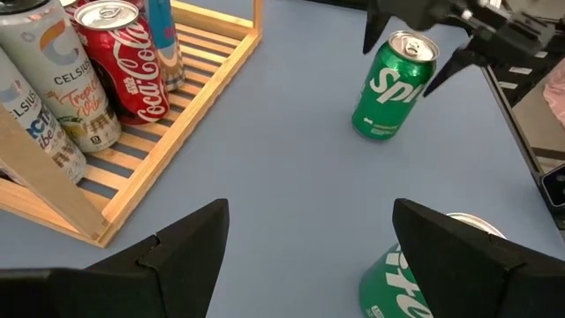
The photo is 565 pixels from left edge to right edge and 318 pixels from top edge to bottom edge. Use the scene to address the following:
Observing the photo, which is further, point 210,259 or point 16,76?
point 16,76

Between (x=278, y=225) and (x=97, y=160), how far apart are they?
20.9cm

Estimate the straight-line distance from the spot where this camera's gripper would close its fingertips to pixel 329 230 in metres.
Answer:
0.199

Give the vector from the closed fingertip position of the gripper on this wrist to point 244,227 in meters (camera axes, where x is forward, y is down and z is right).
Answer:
(0.179, 0.048, -0.050)

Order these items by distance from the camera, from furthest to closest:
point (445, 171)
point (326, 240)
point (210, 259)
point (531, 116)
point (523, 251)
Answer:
point (531, 116) → point (445, 171) → point (326, 240) → point (210, 259) → point (523, 251)

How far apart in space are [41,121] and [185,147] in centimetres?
13.8

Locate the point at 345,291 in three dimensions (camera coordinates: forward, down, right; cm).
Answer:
(26.2, 12.0, 5.6)

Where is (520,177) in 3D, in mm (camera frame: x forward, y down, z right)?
(370, 21, 309)

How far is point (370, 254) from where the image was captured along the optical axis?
286 mm

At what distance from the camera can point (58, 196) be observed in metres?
0.194

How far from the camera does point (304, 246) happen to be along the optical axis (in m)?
0.283

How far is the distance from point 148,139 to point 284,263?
8.35 inches

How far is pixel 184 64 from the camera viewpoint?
16.82 inches

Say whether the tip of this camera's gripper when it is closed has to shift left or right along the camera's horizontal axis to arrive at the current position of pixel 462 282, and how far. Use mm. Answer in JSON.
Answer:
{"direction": "right", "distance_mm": 34}

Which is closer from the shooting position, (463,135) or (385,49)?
(385,49)

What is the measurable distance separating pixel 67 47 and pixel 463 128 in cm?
47.9

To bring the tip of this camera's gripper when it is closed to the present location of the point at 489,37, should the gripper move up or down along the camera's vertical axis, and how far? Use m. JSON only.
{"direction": "up", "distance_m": 0.120}

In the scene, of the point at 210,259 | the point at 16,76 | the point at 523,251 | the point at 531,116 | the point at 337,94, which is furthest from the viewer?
the point at 531,116

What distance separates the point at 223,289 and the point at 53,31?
249 mm

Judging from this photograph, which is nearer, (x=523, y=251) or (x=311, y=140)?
(x=523, y=251)

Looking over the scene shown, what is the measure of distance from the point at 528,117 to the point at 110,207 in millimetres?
2096

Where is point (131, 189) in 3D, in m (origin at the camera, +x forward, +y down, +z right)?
(0.275, 0.027, -0.149)

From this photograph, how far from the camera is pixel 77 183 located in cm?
28.9

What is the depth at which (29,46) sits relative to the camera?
0.213 meters

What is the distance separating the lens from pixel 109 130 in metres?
0.309

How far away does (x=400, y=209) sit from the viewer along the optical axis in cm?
10.2

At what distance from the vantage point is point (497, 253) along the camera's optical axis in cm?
6.4
